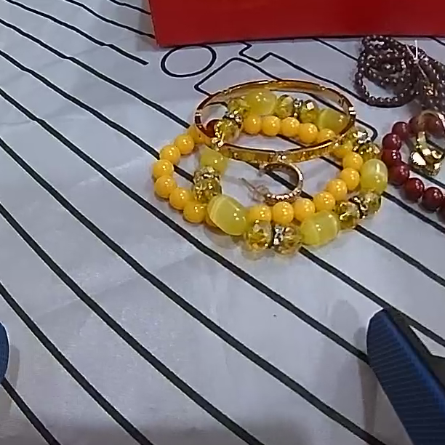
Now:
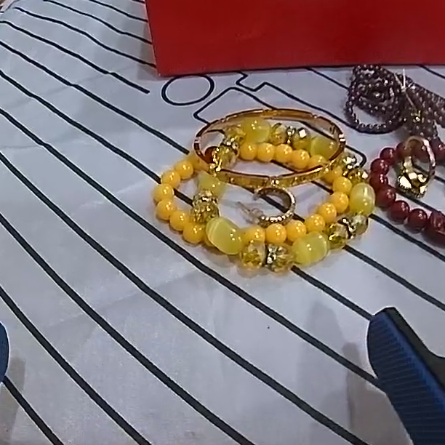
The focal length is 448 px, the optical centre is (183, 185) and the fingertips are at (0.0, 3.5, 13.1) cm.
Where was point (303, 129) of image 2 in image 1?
[311, 101]
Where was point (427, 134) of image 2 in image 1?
[442, 108]
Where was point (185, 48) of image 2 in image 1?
[186, 17]
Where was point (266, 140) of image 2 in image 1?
[271, 113]
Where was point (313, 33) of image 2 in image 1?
[320, 1]
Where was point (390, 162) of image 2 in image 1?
[403, 137]
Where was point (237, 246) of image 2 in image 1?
[241, 226]
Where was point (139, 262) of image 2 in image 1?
[137, 245]
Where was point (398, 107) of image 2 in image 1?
[410, 80]
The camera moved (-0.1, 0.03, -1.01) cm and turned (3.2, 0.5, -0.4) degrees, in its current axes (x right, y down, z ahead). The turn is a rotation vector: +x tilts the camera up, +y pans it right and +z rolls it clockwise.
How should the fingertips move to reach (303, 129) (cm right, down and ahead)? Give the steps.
Match in image 1: (311, 101)
Lens distortion: small
With the camera's turn undone = (311, 101) rotated by (-3.2, -0.5, 0.4) degrees = (306, 128)
Disparity in x = 306 - 303 = 3 px, too small to triangulate
Depth ~ 17.9 cm
Right of the camera = (x - centre x) * depth / focal length = (303 - 183) * 17.9 / 448 = 4.8 cm
Down from the camera = (y - centre y) * depth / focal length = (129 - 185) * 17.9 / 448 = -2.2 cm
From the fingertips = (right, down, depth) - fingertips = (4.8, -2.2, 17.9) - (0.0, 3.5, 13.1) = (4.8, -5.7, 4.8) cm
Is that point where the fingertips would close? no
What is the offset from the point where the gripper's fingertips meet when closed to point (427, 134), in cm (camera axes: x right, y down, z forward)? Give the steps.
Match in image 1: (442, 108)
Lens distortion: too large to triangulate
Depth ~ 17.0 cm
Right of the camera ~ 10.4 cm
Down from the camera ~ -2.2 cm
From the fingertips = (right, down, depth) - fingertips = (10.4, -2.2, 17.0) - (0.0, 3.5, 13.1) = (10.4, -5.7, 3.9) cm
Is that point where the fingertips would close? no
